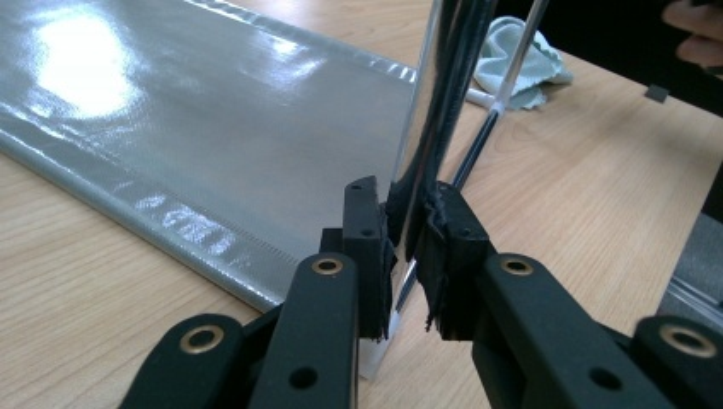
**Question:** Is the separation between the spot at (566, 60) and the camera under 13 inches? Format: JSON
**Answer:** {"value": false}

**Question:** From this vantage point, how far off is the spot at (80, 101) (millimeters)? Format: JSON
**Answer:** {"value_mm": 239}

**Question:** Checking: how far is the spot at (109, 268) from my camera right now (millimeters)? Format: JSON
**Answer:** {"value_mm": 157}

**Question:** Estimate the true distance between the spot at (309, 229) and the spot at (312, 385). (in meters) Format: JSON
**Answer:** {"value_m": 0.144}

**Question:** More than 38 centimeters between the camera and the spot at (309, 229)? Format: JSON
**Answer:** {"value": false}

